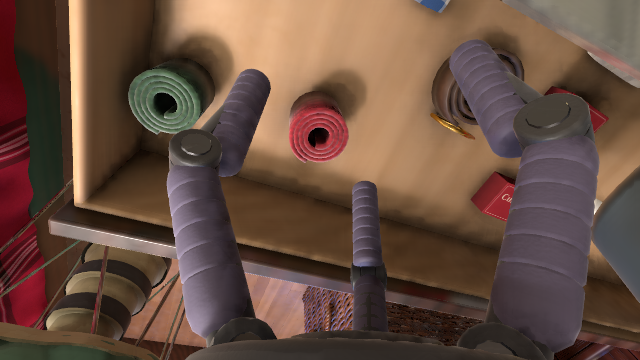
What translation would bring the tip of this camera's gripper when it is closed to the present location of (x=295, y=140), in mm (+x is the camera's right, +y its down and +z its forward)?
(-40, -14, 142)

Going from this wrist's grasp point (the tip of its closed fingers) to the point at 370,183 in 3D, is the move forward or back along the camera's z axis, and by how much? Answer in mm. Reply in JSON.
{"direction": "forward", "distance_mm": 32}

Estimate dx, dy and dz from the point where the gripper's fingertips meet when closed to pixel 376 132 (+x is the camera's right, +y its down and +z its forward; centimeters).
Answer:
(4.9, -3.3, 20.9)

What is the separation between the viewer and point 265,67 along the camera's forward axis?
0.950 ft

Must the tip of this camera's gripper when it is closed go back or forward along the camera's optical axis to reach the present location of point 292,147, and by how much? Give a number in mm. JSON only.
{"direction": "forward", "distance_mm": 145}

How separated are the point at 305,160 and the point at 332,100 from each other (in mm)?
70

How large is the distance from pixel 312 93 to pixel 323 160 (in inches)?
2.88

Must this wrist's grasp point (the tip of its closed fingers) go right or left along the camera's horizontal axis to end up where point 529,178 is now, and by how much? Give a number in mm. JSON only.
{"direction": "right", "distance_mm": 28}

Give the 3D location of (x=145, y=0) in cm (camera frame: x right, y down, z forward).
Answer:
(-14.4, -14.8, 23.8)

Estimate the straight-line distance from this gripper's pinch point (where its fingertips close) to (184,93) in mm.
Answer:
178

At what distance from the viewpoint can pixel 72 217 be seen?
231 millimetres

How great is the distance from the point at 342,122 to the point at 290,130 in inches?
1.89

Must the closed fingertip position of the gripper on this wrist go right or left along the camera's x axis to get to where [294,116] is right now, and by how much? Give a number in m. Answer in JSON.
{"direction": "left", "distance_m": 0.041}

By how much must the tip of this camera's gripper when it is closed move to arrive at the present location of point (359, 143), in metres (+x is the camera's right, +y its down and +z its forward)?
(0.029, -0.021, 0.215)

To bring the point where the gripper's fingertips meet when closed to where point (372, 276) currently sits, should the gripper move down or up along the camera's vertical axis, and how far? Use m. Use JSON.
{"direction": "down", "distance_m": 0.067}

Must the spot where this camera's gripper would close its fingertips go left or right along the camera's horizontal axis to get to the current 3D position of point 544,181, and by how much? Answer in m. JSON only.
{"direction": "right", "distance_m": 0.029}

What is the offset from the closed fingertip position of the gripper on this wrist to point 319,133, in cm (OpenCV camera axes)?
(-1.8, -2.6, 17.3)

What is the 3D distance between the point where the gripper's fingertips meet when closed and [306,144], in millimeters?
148

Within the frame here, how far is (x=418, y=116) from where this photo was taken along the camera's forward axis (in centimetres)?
33.0

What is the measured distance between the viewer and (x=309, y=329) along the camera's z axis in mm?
1234
